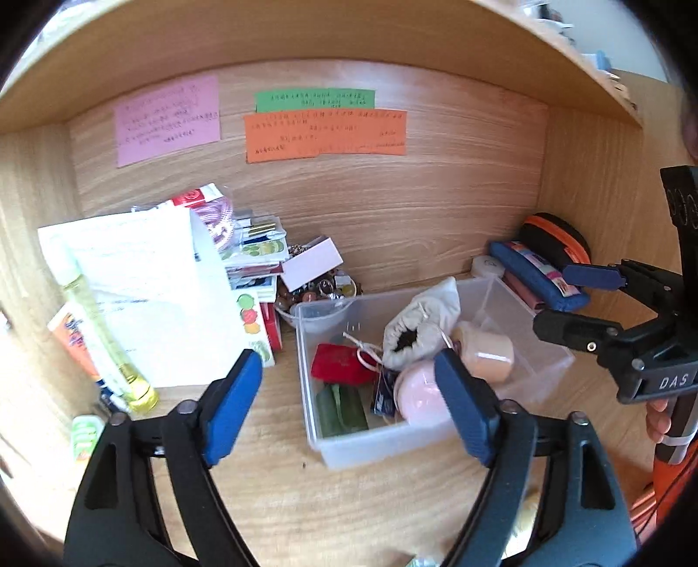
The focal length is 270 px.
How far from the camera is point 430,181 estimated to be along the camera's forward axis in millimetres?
364

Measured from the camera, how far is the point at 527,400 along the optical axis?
0.746 ft

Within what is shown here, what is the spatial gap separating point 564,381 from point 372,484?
0.887 feet

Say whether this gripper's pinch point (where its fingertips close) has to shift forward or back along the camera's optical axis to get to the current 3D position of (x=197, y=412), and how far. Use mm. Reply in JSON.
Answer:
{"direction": "back", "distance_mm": 63}

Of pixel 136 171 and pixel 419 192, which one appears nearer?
pixel 136 171

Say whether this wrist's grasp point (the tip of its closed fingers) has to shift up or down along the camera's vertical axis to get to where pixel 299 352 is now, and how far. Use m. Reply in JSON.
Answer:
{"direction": "down", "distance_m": 0.026}

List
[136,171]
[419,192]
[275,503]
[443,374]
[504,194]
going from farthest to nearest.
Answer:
[504,194]
[419,192]
[136,171]
[275,503]
[443,374]

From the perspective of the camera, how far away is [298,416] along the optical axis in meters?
0.243

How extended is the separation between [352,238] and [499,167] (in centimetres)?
28.6

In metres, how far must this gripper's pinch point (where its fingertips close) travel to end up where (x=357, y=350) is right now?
0.140

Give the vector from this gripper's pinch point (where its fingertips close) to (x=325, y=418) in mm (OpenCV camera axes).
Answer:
(-21, 86, 86)

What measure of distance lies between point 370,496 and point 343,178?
35.3cm

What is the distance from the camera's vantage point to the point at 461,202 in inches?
15.64

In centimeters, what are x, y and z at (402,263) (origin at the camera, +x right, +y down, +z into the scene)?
(8.4, -3.0, 42.3)

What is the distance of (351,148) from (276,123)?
0.328 ft

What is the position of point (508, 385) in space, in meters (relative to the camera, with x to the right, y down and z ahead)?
(0.130, 0.084, 0.180)

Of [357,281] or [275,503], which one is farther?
[357,281]

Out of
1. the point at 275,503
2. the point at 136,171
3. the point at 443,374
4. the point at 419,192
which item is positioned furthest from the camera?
the point at 419,192

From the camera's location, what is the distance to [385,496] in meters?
0.172

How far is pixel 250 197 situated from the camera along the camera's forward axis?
307 millimetres

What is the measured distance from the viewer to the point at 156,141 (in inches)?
8.91

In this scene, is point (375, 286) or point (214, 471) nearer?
point (214, 471)

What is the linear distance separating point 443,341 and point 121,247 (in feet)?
0.923

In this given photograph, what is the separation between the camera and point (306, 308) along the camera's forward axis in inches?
11.10

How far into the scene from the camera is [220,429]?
2.67 inches

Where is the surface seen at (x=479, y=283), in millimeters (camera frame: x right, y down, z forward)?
(167, 1, 317)

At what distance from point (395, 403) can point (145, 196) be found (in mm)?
369
